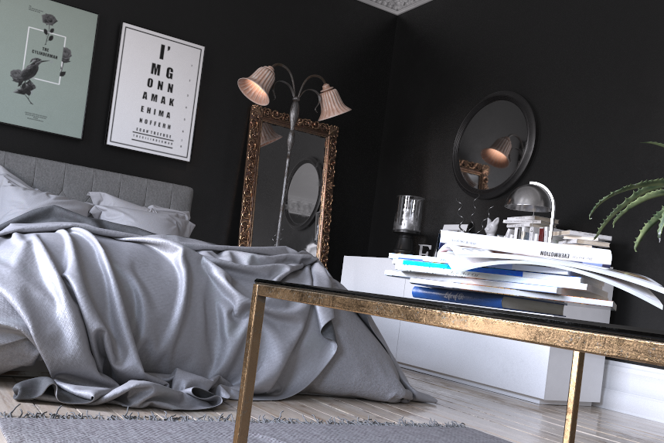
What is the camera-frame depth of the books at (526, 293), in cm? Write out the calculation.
Edge pixels: (412, 279), (616, 306)
True size parallel to the image plane ≈ 37.0 cm
Size in pixels = √((616 - 412)² + (306 - 279)²) = 206 px
Focal length ≈ 690 px
Distance from the camera = focal length · true size / size in pixels = 690 · 37.0 / 206 = 123.9 cm
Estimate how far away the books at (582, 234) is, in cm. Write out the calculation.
Edge pixels: (553, 233), (612, 237)
True size parallel to the image plane ≈ 40.1 cm
Size in pixels = √((612 - 553)² + (237 - 233)²) = 59 px
Distance from the camera = focal length · true size / size in pixels = 690 · 40.1 / 59 = 469.0 cm
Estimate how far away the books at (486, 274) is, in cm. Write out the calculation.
Edge pixels: (392, 262), (579, 280)
True size parallel to the image plane ≈ 35.1 cm
Size in pixels = √((579 - 392)² + (280 - 262)²) = 188 px
Distance from the camera = focal length · true size / size in pixels = 690 · 35.1 / 188 = 128.8 cm
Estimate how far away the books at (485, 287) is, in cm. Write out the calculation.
Edge pixels: (385, 270), (605, 292)
True size parallel to the image plane ≈ 40.7 cm
Size in pixels = √((605 - 385)² + (292 - 270)²) = 221 px
Distance from the camera = focal length · true size / size in pixels = 690 · 40.7 / 221 = 127.1 cm
